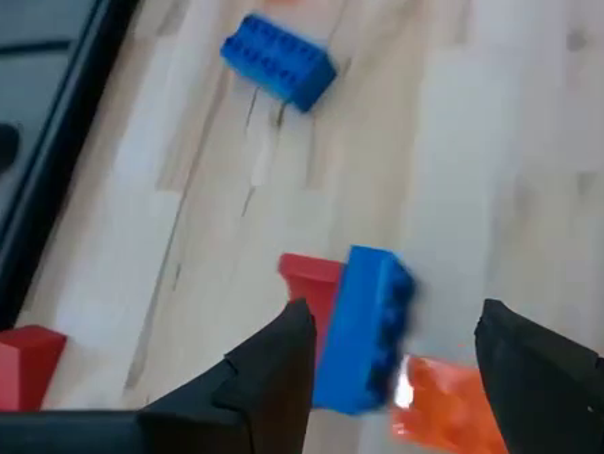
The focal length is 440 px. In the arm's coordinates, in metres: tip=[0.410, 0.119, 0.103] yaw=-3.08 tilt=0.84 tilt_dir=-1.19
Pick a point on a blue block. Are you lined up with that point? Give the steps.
Blue block: pixel (270, 54)
Where the gripper would land if it went straight down: (436, 366)
Offset right in the image ~ -0.077 m
Offset up in the image ~ 0.172 m
Image right, in the arm's axes = (cos(yaw), sin(yaw)) = (cos(-3.08), sin(-3.08)) = (-0.998, -0.062)
Image up, in the arm's axes = (-sin(yaw), cos(yaw)) = (0.062, -0.998)
Move = offset right * image right + offset up * image up = -0.077 * (-0.998, -0.062) + 0.172 * (0.062, -0.998) = (0.088, -0.167) m
Target = tip + move = (0.410, 0.119) + (0.088, -0.167) = (0.498, -0.048) m
Distance to move = sqrt(0.088**2 + (-0.167)**2) = 0.189 m
Lined up (within 0.02 m)? 0.189 >= 0.02, so no
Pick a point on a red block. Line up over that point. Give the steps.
Red block: pixel (22, 350)
Where the gripper would land if it went straight down: (436, 366)
Offset right in the image ~ -0.220 m
Offset up in the image ~ 0.020 m
Image right, in the arm's axes = (cos(yaw), sin(yaw)) = (cos(-3.08), sin(-3.08)) = (-0.998, -0.062)
Image up, in the arm's axes = (-sin(yaw), cos(yaw)) = (0.062, -0.998)
Move = offset right * image right + offset up * image up = -0.220 * (-0.998, -0.062) + 0.020 * (0.062, -0.998) = (0.221, -0.006) m
Target = tip + move = (0.410, 0.119) + (0.221, -0.006) = (0.631, 0.113) m
Distance to move = sqrt(0.221**2 + (-0.006)**2) = 0.221 m
Lined up before moving (within 0.02 m)? 0.221 >= 0.02, so no
